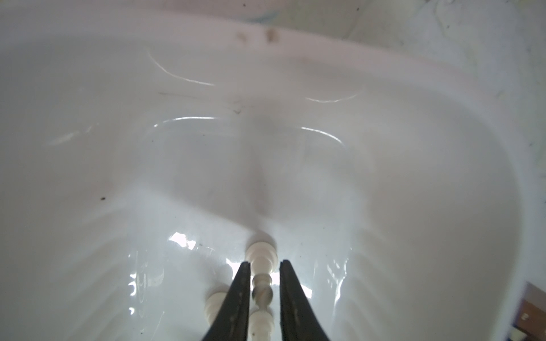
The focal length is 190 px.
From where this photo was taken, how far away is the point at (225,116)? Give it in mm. 98 millimetres
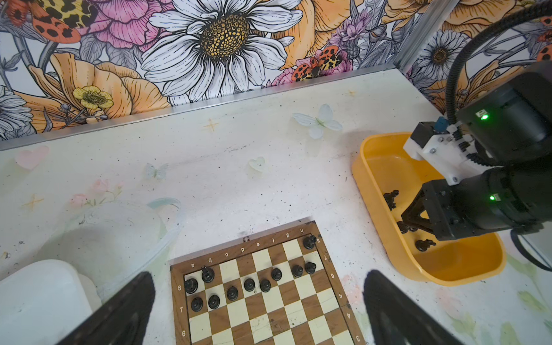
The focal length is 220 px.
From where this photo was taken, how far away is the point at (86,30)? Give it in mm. 318 millimetres
